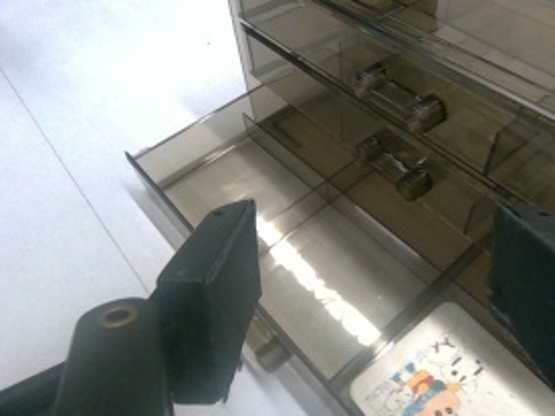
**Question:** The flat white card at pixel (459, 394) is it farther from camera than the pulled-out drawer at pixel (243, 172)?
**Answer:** no

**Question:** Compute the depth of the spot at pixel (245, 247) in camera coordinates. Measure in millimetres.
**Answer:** Somewhere near 91 mm.

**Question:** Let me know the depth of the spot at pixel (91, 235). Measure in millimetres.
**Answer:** Depth: 240 mm.

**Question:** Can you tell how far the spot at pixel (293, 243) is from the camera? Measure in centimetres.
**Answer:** Close to 21.7 cm.

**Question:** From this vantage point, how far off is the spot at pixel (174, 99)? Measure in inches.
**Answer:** 12.0 in, roughly.

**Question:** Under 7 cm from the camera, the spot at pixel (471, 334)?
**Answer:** no

